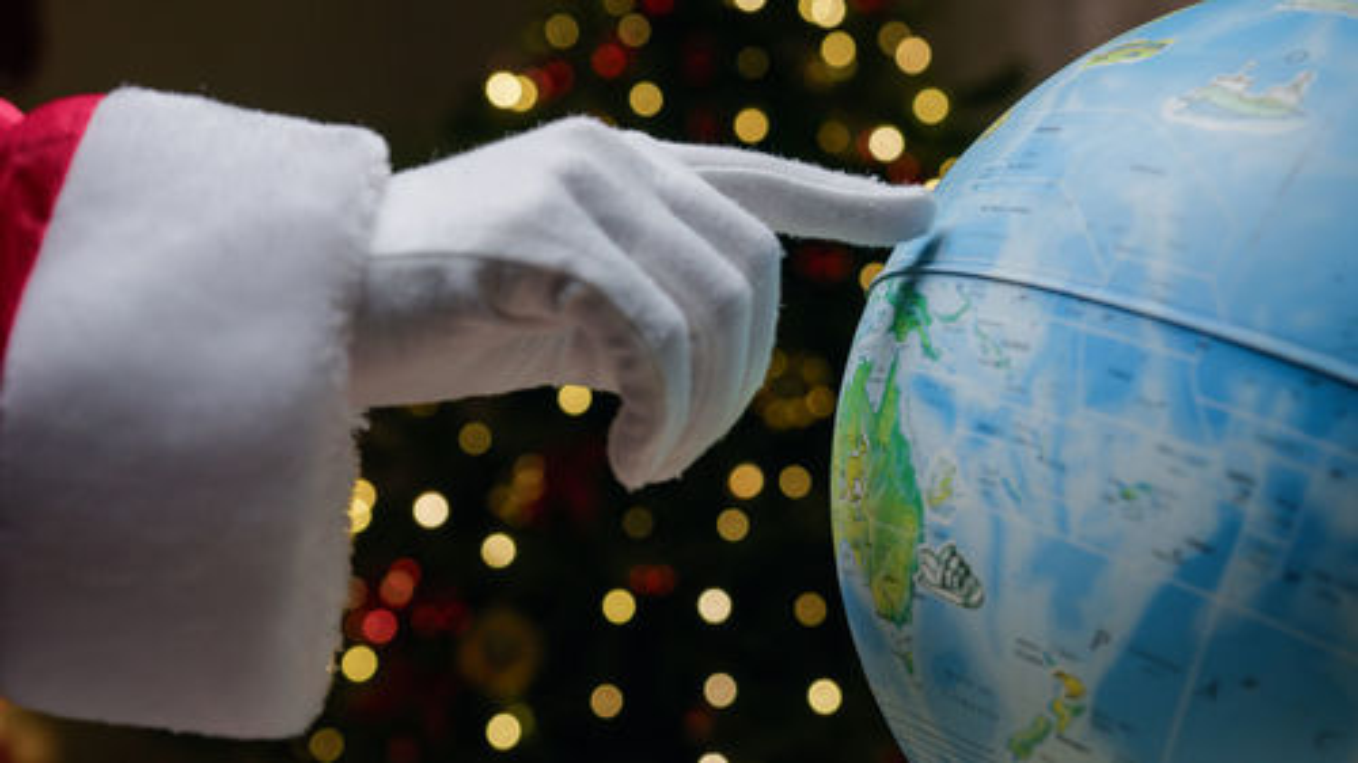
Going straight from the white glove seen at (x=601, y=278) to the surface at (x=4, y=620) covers 213 mm.
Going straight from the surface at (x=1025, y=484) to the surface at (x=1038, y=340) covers 51 mm.
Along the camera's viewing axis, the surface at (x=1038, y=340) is 726 mm out.
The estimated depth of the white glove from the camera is 652 mm.
